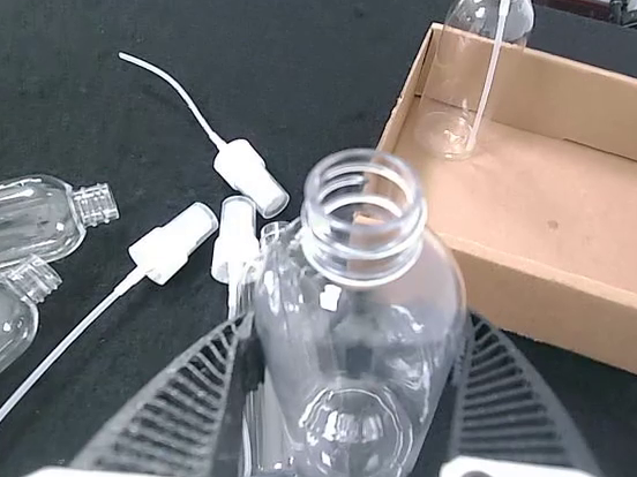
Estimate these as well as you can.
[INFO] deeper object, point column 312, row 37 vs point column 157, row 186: point column 312, row 37
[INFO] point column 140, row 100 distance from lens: 33 cm
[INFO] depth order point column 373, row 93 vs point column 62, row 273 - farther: point column 373, row 93
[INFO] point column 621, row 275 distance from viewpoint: 28 cm
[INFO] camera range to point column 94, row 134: 31 cm
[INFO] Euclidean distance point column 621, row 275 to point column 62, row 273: 29 cm
